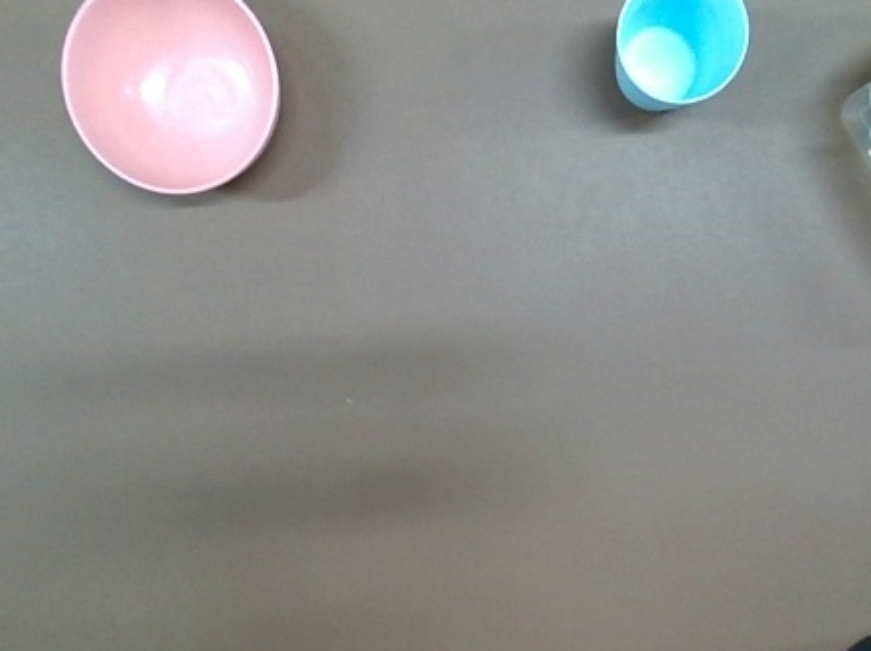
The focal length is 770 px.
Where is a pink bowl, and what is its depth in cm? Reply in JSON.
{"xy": [166, 66], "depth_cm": 50.1}
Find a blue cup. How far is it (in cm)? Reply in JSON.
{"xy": [686, 16], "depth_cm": 48.3}
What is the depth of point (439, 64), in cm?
51.6
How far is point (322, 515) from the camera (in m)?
0.574
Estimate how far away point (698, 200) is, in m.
0.531
